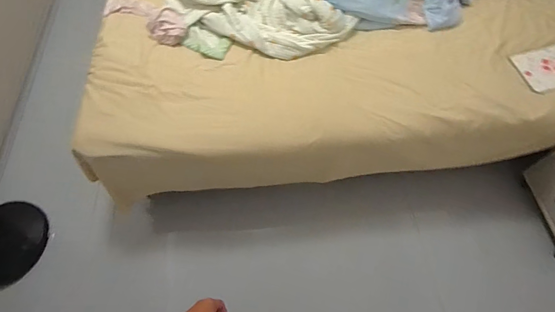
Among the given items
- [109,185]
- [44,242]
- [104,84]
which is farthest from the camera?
[44,242]

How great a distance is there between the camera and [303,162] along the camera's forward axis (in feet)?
4.470

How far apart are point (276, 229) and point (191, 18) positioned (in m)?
1.031

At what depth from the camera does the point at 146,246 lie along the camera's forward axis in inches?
65.87

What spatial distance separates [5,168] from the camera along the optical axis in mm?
1884

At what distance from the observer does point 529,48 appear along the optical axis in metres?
1.195

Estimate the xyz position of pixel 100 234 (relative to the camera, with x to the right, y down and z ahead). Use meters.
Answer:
(-0.920, 0.411, 1.657)

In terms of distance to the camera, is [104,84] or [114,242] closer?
[104,84]

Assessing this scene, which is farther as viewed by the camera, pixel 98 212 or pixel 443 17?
pixel 98 212

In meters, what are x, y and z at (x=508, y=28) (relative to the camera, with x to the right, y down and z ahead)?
(0.910, -0.503, 1.257)

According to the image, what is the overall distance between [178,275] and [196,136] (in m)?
0.840

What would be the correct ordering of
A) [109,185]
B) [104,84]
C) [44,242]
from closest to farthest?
1. [104,84]
2. [109,185]
3. [44,242]

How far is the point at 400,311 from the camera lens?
1.373 m

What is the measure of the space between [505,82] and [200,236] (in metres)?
1.478

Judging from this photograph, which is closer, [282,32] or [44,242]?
[282,32]

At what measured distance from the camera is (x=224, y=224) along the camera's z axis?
161.1 centimetres

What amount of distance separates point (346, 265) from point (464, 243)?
23.65 inches

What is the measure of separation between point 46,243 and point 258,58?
55.29 inches

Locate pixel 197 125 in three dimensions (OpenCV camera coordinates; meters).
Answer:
(-0.314, -0.121, 1.245)

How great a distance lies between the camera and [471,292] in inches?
60.86

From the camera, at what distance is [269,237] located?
1.600 metres

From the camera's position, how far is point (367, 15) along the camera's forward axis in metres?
1.266

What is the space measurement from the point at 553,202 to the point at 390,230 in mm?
636
